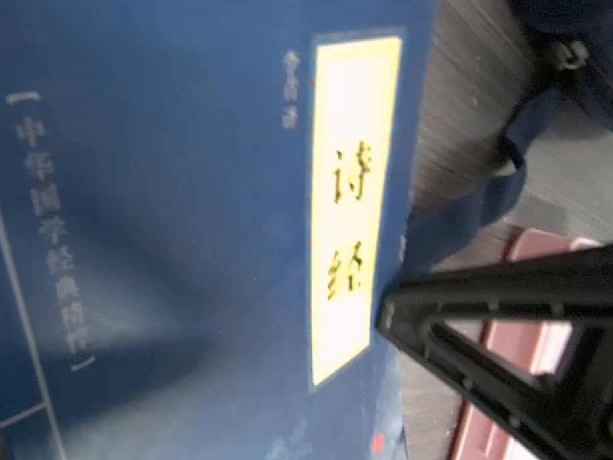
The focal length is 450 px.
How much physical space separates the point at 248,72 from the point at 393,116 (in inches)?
2.16

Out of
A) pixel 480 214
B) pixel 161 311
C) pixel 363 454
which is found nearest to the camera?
pixel 161 311

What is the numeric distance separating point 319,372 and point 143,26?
101 mm

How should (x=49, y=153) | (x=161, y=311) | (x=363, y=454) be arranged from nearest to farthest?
(x=49, y=153) < (x=161, y=311) < (x=363, y=454)

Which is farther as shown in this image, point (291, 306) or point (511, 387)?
point (511, 387)

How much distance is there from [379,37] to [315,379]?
87 millimetres

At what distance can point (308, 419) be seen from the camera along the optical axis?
0.446ft

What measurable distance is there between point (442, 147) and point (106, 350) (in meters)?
0.15

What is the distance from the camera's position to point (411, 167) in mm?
151

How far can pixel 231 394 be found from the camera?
4.22 inches

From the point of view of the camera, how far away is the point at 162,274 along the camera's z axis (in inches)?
3.36

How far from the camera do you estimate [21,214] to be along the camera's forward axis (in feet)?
0.21

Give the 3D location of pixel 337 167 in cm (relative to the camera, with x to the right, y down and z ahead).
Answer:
(0.6, -1.4, 12.2)

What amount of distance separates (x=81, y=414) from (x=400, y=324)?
11.1 centimetres

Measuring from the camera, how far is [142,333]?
84 mm

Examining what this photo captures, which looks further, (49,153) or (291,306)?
(291,306)

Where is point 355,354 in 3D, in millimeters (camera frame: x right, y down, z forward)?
(14, 38, 152)

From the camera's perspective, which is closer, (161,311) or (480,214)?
(161,311)

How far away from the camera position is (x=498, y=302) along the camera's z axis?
15.2 centimetres

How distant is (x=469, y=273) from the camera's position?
156mm

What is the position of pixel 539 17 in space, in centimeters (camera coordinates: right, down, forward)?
(7.9, -7.0, 19.5)

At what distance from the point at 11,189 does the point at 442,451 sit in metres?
0.26

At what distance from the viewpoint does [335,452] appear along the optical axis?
15.3 centimetres
